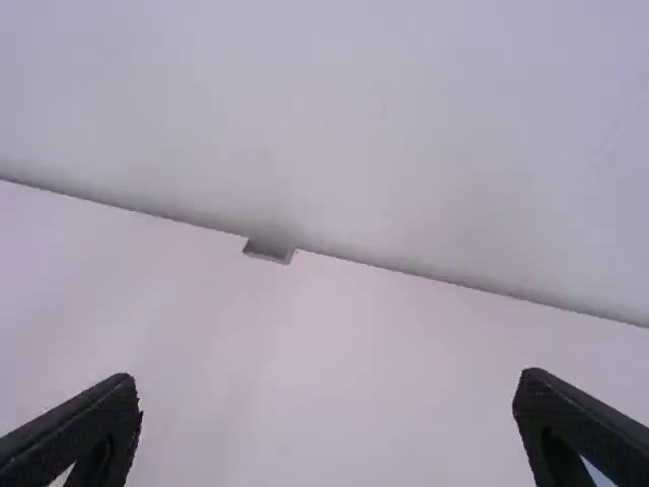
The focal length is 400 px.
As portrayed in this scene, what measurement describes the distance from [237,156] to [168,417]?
29.7cm

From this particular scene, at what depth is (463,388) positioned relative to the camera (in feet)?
1.360

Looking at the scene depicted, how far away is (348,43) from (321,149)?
11.9cm

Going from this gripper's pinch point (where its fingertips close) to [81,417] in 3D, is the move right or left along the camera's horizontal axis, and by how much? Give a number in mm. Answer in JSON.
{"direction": "left", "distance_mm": 46}

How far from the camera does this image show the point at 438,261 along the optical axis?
52.0 centimetres

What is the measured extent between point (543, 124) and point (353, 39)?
0.626ft

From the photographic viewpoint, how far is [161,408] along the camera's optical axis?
37.9 cm

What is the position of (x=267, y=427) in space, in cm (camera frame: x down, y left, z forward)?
(16.9, 5.5, 37.4)

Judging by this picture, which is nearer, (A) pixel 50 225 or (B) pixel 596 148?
(B) pixel 596 148

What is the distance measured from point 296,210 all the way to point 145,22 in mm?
261

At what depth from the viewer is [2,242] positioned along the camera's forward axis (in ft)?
1.669

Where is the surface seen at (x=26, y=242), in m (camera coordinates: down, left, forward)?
(-0.007, 0.389, 0.512)

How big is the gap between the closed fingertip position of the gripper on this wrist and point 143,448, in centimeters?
33.9

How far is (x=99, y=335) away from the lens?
0.428 metres

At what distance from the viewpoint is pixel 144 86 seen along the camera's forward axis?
0.450 meters

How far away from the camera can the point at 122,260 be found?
19.80 inches

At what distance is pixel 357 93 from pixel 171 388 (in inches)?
13.58

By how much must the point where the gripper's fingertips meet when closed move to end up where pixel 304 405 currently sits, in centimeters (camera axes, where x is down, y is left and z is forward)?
(12.0, 2.1, 29.6)

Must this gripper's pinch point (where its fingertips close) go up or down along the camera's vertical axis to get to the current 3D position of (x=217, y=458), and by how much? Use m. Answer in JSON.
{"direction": "down", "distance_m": 0.152}

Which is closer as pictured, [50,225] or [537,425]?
[537,425]

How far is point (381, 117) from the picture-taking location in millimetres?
402

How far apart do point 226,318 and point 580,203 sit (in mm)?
402

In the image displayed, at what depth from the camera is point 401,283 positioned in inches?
20.01

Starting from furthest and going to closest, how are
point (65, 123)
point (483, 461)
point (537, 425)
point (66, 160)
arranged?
point (66, 160) > point (65, 123) > point (483, 461) > point (537, 425)

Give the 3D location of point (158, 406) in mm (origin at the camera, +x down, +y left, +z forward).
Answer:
(152, 161, 380)

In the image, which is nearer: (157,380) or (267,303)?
(157,380)

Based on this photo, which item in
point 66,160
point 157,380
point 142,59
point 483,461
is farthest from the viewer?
point 66,160
